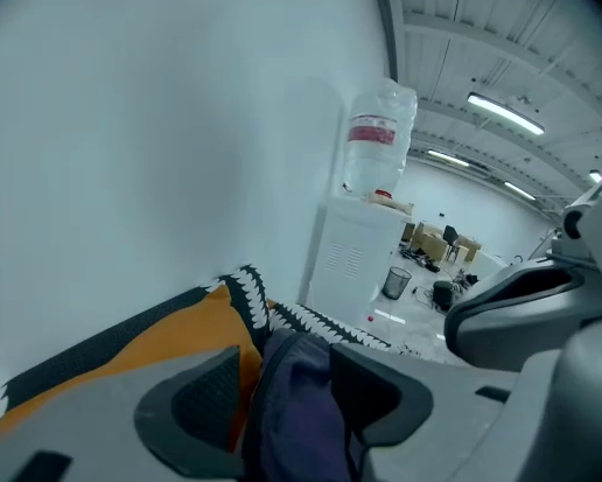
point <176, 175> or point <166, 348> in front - point <166, 348>
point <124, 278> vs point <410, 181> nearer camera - point <124, 278>
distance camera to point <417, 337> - 1.139 m
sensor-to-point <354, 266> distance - 0.702 m
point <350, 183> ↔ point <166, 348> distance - 0.751 m
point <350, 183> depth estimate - 0.704 m
